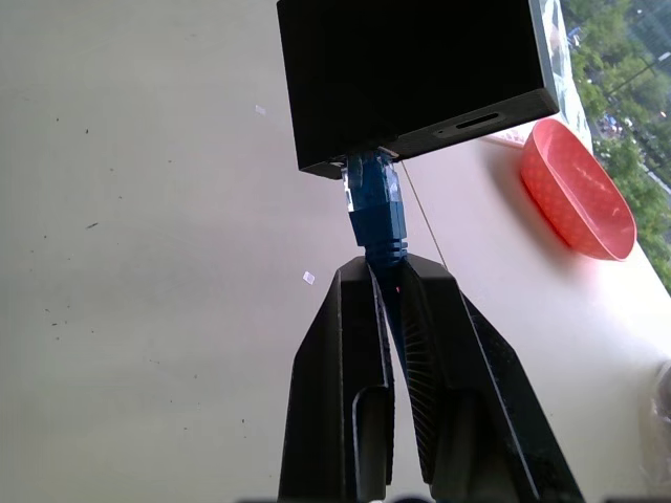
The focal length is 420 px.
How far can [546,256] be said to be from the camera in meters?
0.388

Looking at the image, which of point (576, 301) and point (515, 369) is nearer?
point (515, 369)

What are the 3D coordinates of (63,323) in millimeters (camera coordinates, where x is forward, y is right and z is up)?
(136, -88, -24)

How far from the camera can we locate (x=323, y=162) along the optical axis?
99 mm

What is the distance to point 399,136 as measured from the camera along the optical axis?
8.8 cm

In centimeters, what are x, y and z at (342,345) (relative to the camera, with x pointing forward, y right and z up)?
(6.6, 0.2, -1.5)

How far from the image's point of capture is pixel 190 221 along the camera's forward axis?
182mm

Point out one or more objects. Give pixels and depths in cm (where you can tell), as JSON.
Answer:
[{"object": "small black box", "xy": [415, 73], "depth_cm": 8.3}, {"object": "blue Ethernet cable", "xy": [375, 216]}]

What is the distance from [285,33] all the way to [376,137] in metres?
0.039

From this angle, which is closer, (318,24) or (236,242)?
(318,24)

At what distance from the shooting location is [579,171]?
0.480m

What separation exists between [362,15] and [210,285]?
122 millimetres

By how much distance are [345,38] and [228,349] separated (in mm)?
123

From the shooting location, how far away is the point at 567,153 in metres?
0.480

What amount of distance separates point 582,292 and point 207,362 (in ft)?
1.227

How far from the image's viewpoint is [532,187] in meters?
0.426

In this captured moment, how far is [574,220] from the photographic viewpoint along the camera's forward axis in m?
0.401

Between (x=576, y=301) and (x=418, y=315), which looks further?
(x=576, y=301)
